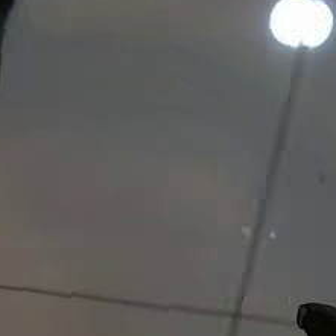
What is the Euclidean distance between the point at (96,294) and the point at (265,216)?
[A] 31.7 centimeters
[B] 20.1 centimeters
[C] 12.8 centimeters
[B]

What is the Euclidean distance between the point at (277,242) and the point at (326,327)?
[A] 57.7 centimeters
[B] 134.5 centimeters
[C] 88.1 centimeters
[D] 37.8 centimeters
[A]

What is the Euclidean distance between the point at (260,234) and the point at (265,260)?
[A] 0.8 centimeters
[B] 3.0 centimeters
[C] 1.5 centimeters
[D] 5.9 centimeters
[B]

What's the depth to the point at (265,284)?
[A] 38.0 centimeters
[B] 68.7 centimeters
[B]

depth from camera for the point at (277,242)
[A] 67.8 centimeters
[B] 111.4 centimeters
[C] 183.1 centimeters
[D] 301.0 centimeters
[A]

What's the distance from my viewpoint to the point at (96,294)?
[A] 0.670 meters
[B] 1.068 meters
[A]

